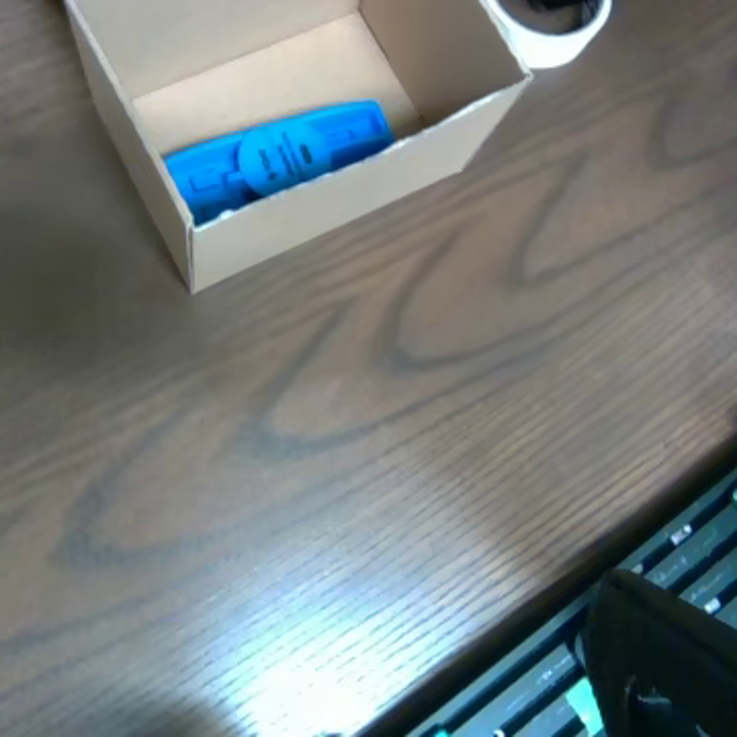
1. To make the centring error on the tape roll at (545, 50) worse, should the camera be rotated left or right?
Left
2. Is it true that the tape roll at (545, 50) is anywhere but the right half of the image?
No
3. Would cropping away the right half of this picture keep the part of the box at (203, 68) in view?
Yes
